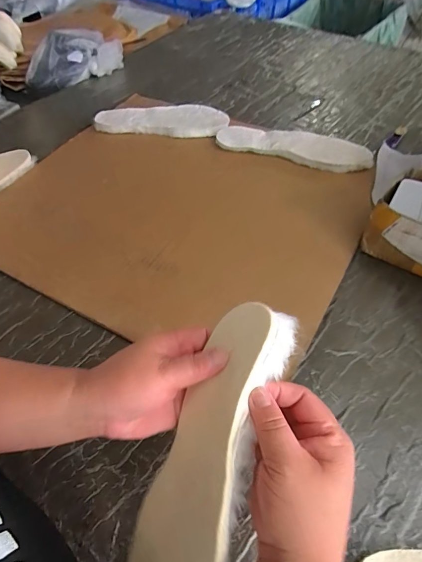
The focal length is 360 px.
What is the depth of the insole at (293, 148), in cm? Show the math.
Edges: (216, 132), (373, 162)
Actual size ~ 29.9 cm
Apparent size = sqrt((373 - 216)**2 + (162 - 132)**2) = 160 px
Depth = focal length * actual size / apparent size = 360 * 29.9 / 160 = 67.3 cm
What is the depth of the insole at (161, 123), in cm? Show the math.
Edges: (93, 121), (230, 121)
Actual size ~ 28.7 cm
Apparent size = 230 - 93 = 137 px
Depth = focal length * actual size / apparent size = 360 * 28.7 / 137 = 75.4 cm
